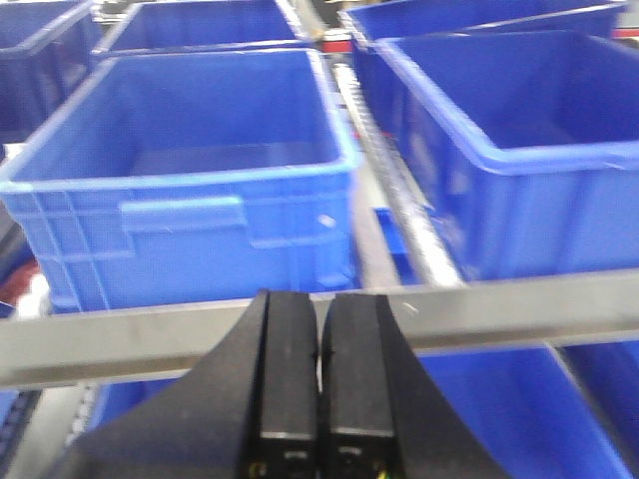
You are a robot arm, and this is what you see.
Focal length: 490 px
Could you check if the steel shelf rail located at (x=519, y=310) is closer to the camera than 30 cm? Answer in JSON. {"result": false}
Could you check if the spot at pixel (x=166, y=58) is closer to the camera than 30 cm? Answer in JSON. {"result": false}
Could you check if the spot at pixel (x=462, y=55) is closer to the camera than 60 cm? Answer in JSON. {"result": false}
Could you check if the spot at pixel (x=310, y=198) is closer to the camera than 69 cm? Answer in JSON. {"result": true}
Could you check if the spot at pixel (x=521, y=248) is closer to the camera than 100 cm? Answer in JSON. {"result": true}
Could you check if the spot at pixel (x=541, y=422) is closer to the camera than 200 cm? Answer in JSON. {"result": true}
